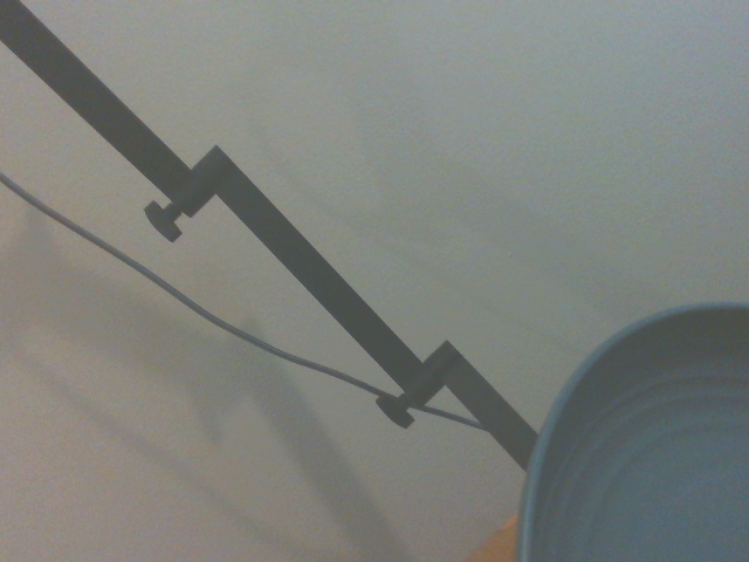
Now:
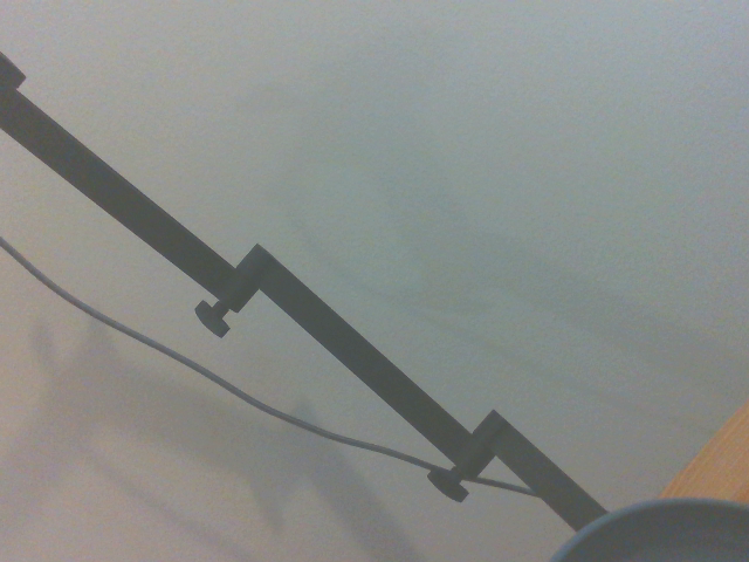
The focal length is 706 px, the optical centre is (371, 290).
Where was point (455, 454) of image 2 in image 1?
[405, 382]
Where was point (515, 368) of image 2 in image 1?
[470, 301]
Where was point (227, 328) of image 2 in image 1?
[179, 233]
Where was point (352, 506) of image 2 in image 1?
[294, 424]
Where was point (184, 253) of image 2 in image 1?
[137, 146]
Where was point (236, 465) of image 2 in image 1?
[178, 375]
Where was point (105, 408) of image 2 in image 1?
[42, 305]
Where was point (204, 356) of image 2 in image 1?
[151, 260]
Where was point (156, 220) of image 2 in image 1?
[108, 107]
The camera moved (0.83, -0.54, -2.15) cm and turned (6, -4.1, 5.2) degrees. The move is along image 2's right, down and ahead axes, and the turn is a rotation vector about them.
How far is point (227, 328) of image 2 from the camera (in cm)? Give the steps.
Match in image 1: (179, 233)
Lens distortion: small
Without the rotation = (179, 233) rotated by (-6, 4.1, -5.2) degrees = (232, 322)
Parallax in y = 322 − 328 = -6 px, too small to triangulate
Depth ≈ 54.9 cm
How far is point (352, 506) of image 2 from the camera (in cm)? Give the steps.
Match in image 1: (294, 424)
Lens distortion: small
Without the rotation = (294, 424) rotated by (-6, 4.1, -5.2) degrees = (360, 506)
Parallax in x = 360 − 352 = 8 px, too small to triangulate
Depth ≈ 70.0 cm
